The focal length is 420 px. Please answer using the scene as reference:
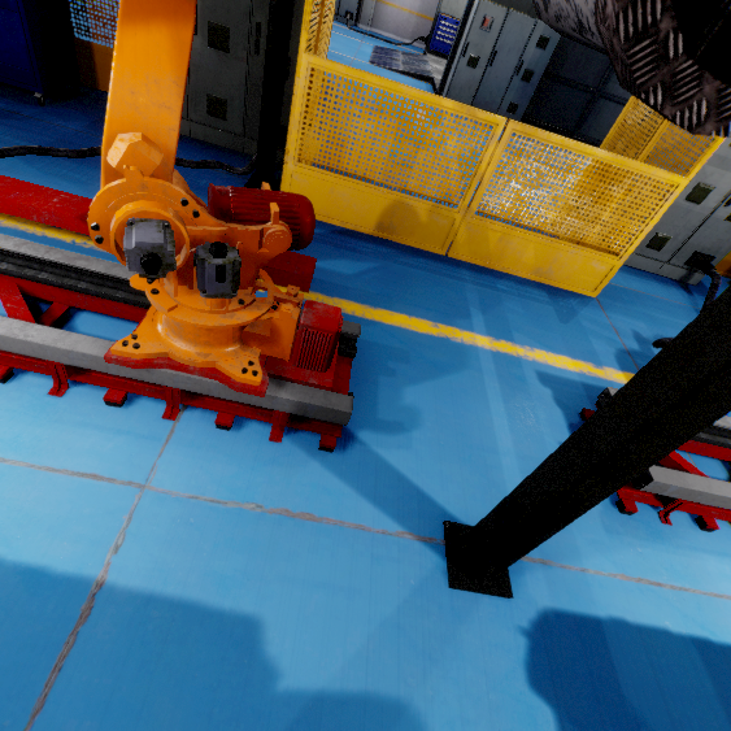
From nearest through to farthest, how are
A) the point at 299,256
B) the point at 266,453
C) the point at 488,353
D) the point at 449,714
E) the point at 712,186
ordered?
the point at 449,714 → the point at 266,453 → the point at 299,256 → the point at 488,353 → the point at 712,186

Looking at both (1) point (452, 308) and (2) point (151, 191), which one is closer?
(2) point (151, 191)

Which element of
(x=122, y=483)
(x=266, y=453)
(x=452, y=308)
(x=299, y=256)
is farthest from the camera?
(x=452, y=308)

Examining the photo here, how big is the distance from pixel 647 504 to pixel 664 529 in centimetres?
18

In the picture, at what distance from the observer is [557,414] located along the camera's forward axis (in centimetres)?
350

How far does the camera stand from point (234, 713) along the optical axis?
1.68 m

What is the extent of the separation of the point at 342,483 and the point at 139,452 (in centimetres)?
117

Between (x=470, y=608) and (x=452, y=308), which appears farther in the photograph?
(x=452, y=308)

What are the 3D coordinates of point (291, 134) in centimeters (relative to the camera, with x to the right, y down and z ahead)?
(-75, -234, 416)

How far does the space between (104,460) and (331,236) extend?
320 cm

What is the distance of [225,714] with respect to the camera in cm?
167

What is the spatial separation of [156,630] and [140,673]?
0.15 metres

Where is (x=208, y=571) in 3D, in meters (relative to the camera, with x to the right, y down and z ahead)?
(-0.76, 0.99, 2.00)

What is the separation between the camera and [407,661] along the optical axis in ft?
6.48

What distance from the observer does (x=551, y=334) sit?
437cm

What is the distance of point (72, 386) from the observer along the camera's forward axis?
97.3 inches

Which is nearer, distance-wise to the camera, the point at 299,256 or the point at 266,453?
the point at 266,453

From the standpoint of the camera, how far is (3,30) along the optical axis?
438 centimetres

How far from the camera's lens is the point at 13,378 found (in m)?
2.40

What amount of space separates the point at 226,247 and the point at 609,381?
3.74m

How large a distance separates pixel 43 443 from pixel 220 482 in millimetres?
950

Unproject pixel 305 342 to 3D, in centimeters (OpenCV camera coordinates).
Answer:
(-34, -13, 237)

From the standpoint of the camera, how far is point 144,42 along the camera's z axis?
1.58 metres
